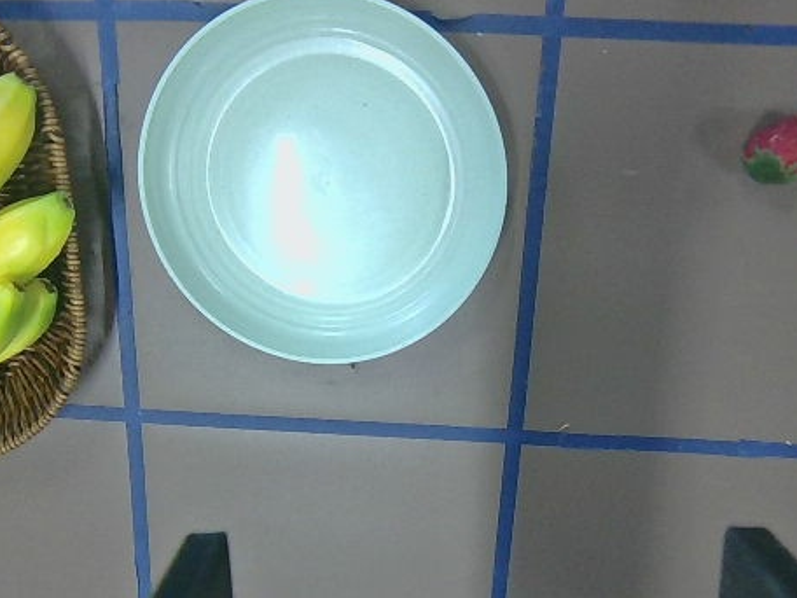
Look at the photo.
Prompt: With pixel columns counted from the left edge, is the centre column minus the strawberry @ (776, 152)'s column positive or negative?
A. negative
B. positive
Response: A.

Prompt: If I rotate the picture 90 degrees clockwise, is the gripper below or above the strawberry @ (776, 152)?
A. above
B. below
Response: A.

